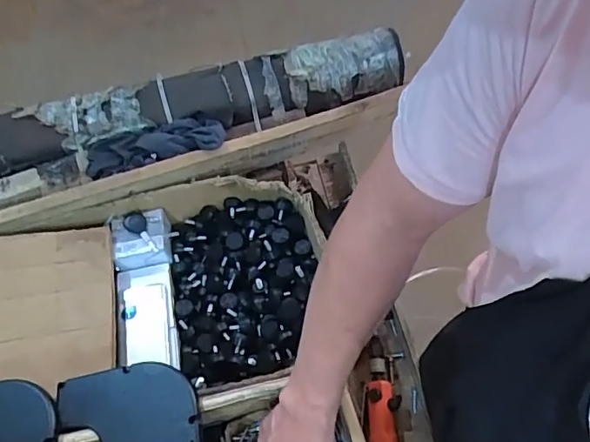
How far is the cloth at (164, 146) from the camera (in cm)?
83.1
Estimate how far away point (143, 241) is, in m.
0.804
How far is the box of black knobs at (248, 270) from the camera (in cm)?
77.8
